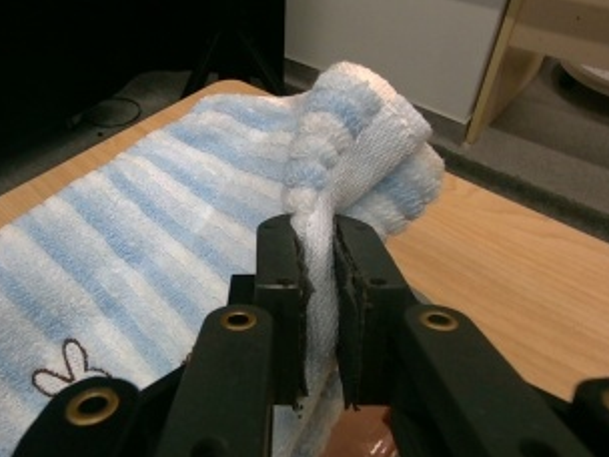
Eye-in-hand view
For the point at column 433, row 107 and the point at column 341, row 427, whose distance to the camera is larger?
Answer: The point at column 433, row 107
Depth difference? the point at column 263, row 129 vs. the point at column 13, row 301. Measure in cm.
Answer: 5 cm
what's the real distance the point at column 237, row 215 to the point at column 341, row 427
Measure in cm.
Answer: 14 cm
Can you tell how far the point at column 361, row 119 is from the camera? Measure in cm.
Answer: 11 cm
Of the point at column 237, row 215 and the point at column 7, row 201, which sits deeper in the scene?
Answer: The point at column 7, row 201
